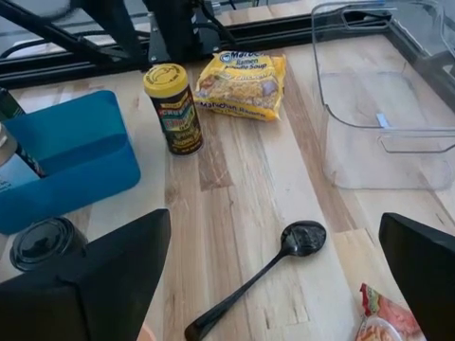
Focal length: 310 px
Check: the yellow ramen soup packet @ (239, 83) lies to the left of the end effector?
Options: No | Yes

Yes

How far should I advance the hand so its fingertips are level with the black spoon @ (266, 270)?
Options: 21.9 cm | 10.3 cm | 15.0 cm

15.0 cm

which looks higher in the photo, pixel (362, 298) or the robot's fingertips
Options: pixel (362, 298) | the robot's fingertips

the robot's fingertips

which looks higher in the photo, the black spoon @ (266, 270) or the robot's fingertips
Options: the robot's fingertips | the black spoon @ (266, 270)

the robot's fingertips

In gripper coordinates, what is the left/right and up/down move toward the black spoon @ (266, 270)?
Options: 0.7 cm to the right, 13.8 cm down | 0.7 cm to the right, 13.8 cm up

0.7 cm to the right, 13.8 cm down

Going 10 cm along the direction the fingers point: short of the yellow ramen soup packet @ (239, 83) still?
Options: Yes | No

Yes

